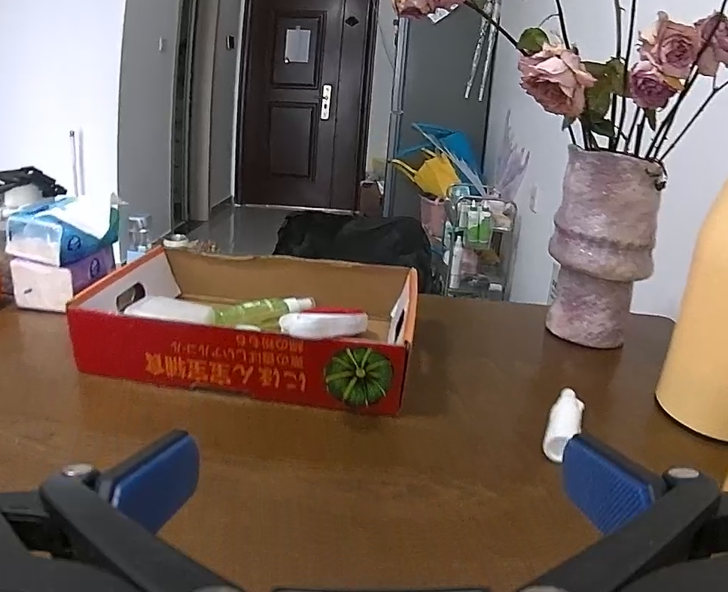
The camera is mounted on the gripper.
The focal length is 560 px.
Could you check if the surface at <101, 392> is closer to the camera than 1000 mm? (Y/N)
Y

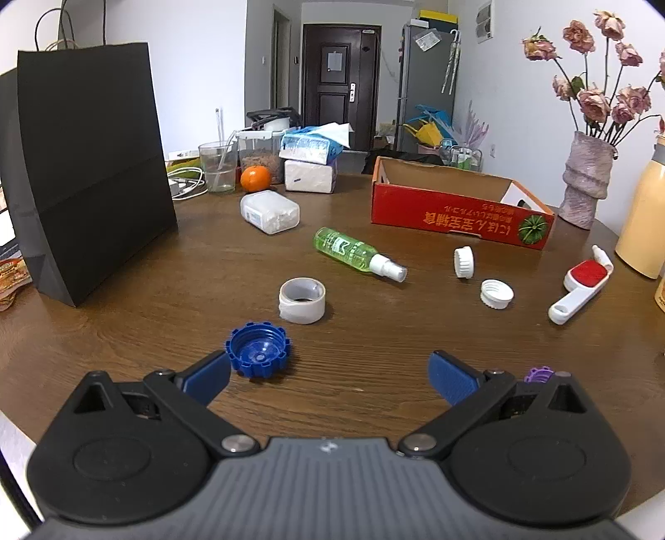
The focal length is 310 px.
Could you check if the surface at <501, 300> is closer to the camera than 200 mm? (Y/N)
N

